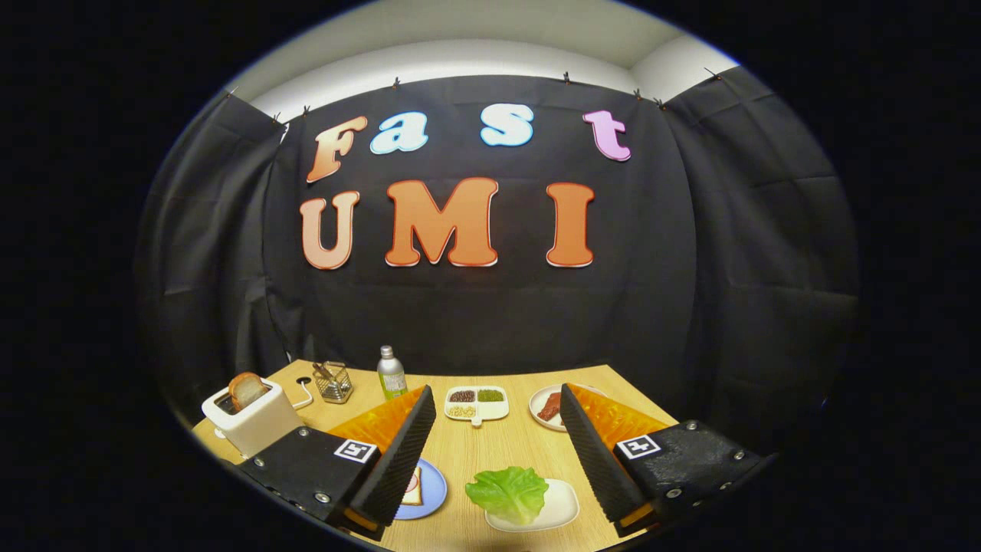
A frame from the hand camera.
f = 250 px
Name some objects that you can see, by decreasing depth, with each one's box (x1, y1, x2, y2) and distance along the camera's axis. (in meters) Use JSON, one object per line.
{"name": "orange letter", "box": [546, 182, 595, 268], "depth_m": 0.761}
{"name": "orange letter", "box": [386, 178, 498, 267], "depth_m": 0.726}
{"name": "orange letter", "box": [300, 191, 359, 270], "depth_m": 0.723}
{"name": "orange letter", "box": [307, 116, 367, 183], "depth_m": 0.682}
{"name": "white divided dish", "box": [445, 386, 510, 427], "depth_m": 0.525}
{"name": "clear plastic bottle", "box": [377, 345, 408, 401], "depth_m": 0.487}
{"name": "metal wire basket", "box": [313, 361, 353, 404], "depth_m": 0.482}

